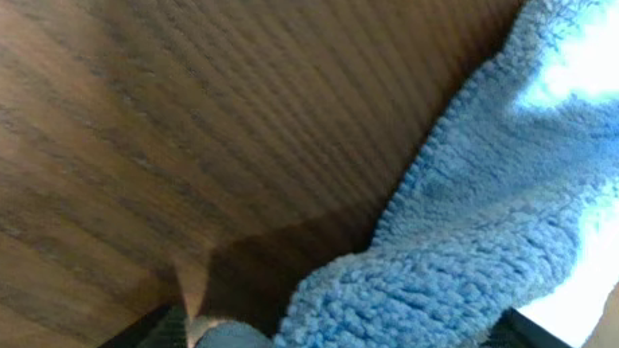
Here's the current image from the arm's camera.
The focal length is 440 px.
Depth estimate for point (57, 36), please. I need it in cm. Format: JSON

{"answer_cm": 6.4}

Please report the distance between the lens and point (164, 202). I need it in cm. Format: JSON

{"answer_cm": 8.4}

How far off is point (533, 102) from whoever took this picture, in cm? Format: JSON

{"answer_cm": 11.3}

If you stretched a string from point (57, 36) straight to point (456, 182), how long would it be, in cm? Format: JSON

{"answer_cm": 9.2}

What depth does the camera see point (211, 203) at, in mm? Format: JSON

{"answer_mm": 90}

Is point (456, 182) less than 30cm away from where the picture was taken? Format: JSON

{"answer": true}

